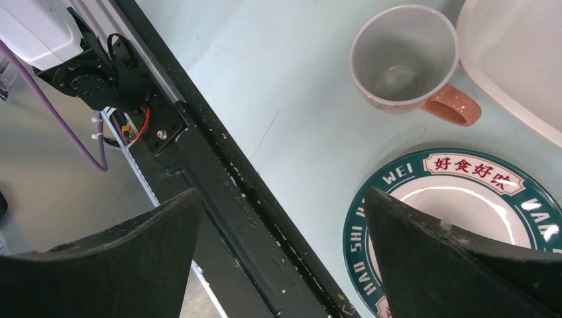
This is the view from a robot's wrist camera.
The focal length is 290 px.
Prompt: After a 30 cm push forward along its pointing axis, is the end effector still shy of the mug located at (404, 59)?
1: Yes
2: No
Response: 2

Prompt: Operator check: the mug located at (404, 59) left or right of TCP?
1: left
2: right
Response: 2

